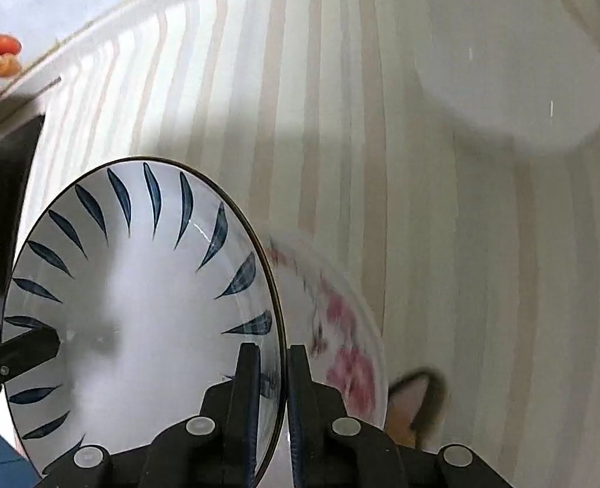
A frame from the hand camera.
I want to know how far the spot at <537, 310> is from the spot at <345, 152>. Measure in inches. 6.1 inches
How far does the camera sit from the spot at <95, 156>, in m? 0.338 meters
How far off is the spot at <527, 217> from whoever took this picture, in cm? 18.5 centimeters
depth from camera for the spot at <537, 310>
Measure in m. 0.175 meters
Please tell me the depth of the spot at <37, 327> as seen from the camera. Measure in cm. 17.5 centimeters
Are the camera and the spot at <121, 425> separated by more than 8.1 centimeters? yes
